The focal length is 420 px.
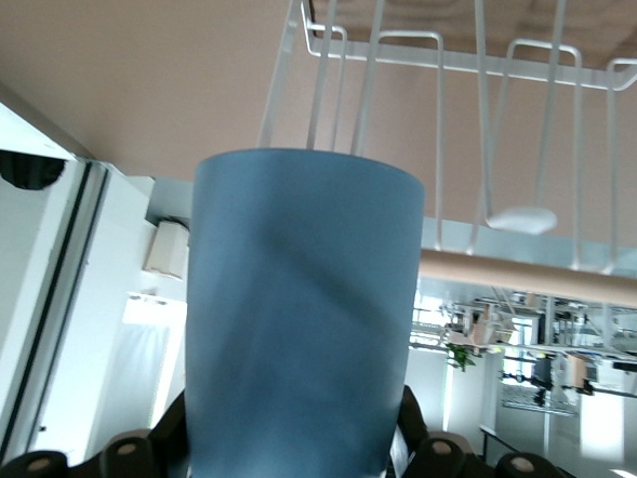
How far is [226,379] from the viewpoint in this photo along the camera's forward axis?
0.347 feet

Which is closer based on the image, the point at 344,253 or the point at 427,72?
the point at 344,253

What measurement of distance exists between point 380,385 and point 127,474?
0.065m

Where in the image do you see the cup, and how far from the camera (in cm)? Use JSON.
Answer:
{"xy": [300, 324], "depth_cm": 10.1}

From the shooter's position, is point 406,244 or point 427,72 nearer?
point 406,244

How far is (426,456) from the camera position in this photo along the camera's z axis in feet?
0.345

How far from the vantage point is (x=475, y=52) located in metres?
0.290

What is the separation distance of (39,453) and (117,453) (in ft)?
0.060

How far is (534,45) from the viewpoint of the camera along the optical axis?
269 mm

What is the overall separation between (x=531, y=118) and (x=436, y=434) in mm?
327

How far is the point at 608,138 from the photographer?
1.211 feet

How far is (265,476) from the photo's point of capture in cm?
10.3

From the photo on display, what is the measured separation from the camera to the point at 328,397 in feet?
0.338

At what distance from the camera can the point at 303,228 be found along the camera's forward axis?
0.101 m

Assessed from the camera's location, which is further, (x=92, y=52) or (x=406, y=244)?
(x=92, y=52)

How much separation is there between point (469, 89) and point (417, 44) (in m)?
0.068

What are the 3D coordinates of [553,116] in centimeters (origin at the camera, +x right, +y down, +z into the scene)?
(19.8, -10.4, 34.8)

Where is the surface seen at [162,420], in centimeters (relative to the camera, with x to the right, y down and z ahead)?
(-4.7, 5.5, 12.7)
